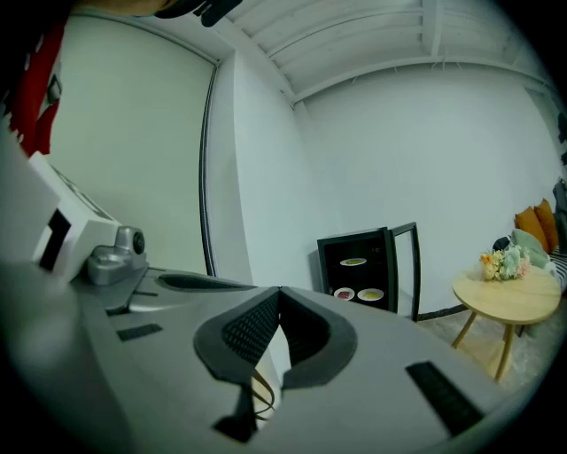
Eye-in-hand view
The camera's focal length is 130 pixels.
Operator: Say the depth of pixel (395,211). Give it in meters. Digits only.
Robot: 0.960
Operator: How far is pixel (327,266) from me, looking through this camera? Give it in meters. Digits only.
Robot: 0.753
Operator: What's the camera depth reading for pixel (362,208)? Give it in meters. Digits only.
Robot: 1.110
